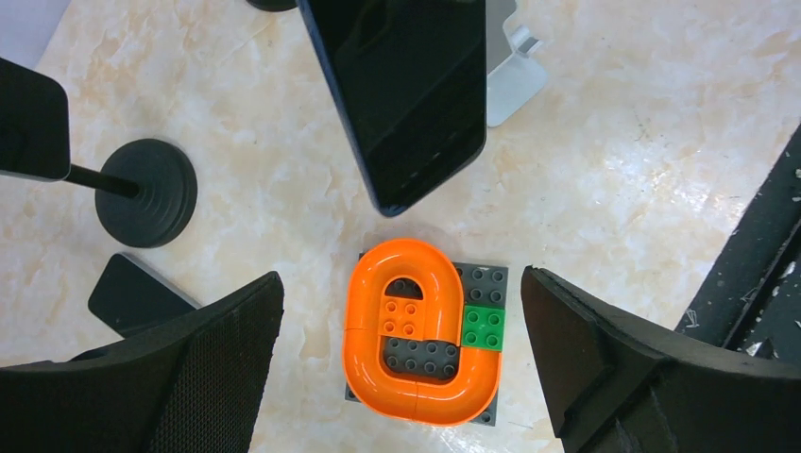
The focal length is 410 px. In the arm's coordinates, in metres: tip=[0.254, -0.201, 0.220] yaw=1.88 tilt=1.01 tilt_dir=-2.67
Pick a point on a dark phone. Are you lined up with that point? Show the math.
Dark phone: pixel (401, 47)
Going straight down, the gripper lands at: (462, 278)
Error right in the image ≈ 0.000 m
Error up in the image ≈ 0.083 m
Image right, in the arm's axes = (cos(yaw), sin(yaw)) = (cos(1.88), sin(1.88)) = (-0.304, 0.953)
Image up, in the arm's axes = (-sin(yaw), cos(yaw)) = (-0.953, -0.304)
Move = error right · image right + error up · image up = 0.000 · (-0.304, 0.953) + 0.083 · (-0.953, -0.304) = (-0.079, -0.025) m
Target = tip + move = (0.254, -0.201) + (-0.079, -0.025) = (0.175, -0.226) m
Length of the move = √((-0.079)² + (-0.025)²) = 0.083 m
Lined up (within 0.02 m)? 0.083 ≥ 0.02, so no
